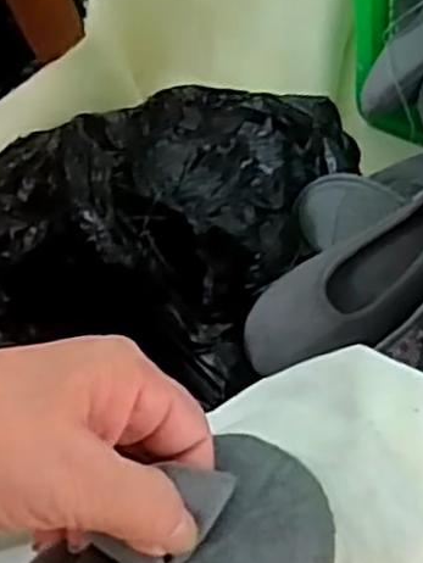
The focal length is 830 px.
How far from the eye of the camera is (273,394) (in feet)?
1.378

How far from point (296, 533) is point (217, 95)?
0.584 m

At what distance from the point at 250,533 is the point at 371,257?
0.441 m

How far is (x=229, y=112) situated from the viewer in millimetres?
817

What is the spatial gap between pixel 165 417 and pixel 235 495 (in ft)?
0.137

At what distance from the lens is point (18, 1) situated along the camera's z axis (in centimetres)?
76.6

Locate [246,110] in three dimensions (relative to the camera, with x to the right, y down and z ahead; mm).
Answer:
(35, -170, 813)

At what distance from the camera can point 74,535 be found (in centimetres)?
30.3

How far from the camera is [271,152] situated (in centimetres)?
76.1

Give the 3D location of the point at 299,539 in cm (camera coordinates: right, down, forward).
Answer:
(3.2, 9.3, 30.6)

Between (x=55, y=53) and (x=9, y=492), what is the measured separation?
0.627 meters

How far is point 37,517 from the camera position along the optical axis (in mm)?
264

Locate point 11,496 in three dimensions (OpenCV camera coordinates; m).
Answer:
(-0.058, 0.063, 0.258)

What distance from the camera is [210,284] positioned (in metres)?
0.731

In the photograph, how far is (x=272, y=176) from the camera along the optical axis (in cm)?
75.5

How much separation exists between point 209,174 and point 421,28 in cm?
25.1

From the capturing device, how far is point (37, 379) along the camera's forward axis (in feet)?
0.907
